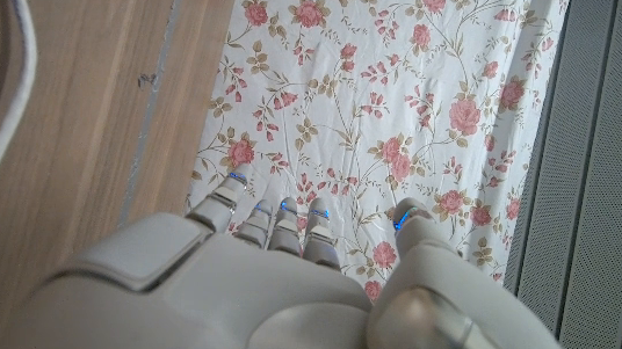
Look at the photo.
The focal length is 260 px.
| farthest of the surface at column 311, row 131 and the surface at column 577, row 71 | surface at column 577, row 71 |
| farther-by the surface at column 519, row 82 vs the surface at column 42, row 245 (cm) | 56.3 |
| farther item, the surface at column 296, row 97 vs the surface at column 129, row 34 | surface at column 296, row 97 |
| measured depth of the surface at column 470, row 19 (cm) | 69.4 |
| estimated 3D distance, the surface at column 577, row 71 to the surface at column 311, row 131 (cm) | 157.6 |
